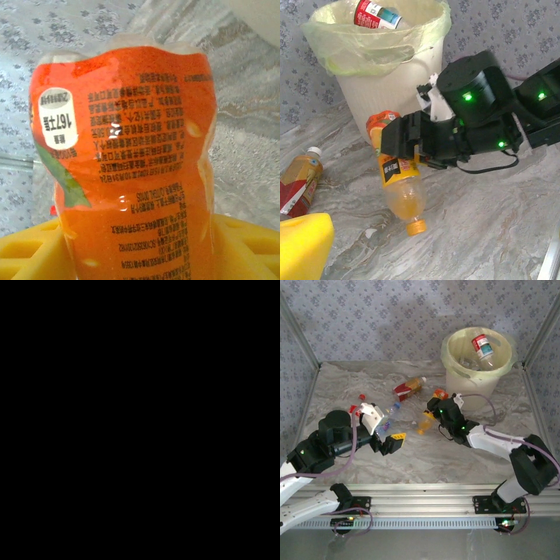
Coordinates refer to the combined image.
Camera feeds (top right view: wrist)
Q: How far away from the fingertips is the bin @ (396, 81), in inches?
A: 15.2 in
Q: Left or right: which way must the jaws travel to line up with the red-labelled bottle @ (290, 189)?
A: Left
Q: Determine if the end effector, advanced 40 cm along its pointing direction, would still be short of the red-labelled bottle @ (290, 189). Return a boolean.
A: False
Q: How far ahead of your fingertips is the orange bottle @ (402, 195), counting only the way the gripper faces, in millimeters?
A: 201 mm
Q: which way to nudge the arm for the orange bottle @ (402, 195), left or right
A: Left
